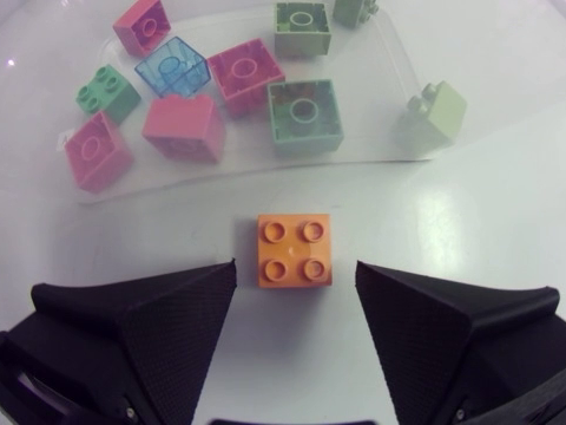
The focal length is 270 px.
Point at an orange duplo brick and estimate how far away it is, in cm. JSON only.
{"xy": [293, 235], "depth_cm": 11.3}
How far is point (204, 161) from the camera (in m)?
0.136
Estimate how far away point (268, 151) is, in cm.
14.0
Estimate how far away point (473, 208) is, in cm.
14.3
